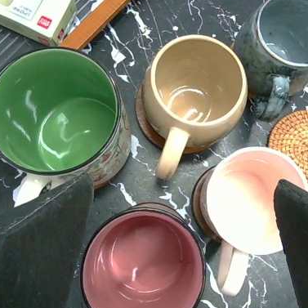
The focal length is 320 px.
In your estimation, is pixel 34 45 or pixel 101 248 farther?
pixel 34 45

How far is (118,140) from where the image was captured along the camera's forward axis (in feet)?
0.86

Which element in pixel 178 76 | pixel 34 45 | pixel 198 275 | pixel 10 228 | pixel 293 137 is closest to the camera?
pixel 10 228

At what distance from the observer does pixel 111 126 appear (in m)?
0.35

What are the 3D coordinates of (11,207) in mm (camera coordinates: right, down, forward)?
(-150, 56, 354)

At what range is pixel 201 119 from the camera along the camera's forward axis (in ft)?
1.19

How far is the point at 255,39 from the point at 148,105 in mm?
119

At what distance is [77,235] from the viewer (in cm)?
13.5

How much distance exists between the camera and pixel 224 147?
364 millimetres

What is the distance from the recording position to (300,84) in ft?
1.01

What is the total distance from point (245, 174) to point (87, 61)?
0.584 feet

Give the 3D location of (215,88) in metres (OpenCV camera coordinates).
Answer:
(0.065, -0.070, 0.332)

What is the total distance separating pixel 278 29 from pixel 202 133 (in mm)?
176

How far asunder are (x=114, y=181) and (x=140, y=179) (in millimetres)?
28

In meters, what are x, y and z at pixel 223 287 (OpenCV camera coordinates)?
(0.057, 0.109, 0.260)

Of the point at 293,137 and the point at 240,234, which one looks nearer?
the point at 240,234

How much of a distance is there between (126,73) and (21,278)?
12.47 inches

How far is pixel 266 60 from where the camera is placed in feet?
0.96

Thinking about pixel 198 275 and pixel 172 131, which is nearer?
pixel 198 275

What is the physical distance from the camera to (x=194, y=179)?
357 mm

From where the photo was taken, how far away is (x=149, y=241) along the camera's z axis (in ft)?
1.11

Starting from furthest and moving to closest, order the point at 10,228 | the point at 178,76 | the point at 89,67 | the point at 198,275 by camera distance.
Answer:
the point at 178,76, the point at 89,67, the point at 198,275, the point at 10,228

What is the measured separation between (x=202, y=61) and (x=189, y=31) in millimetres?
103
